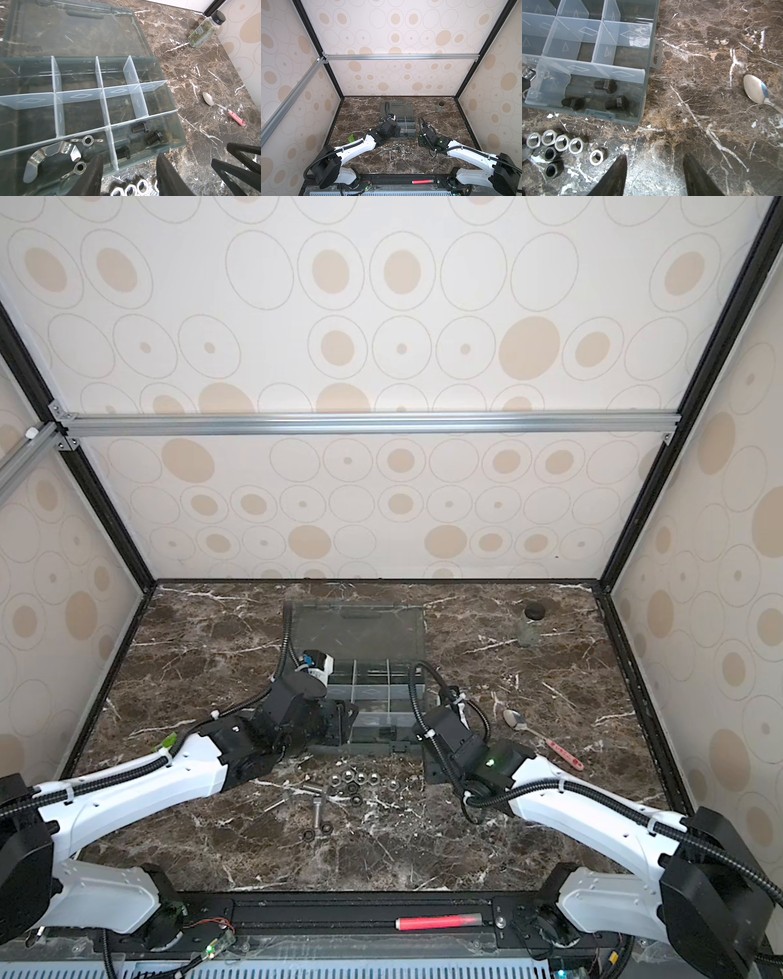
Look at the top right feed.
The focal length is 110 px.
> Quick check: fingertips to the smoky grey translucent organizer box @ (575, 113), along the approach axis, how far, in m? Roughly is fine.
~0.06 metres
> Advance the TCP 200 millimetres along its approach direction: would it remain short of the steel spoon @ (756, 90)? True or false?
false
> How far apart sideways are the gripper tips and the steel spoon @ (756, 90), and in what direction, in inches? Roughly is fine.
right: 7 inches
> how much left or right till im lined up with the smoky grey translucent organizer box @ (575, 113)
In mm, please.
left: 102 millimetres
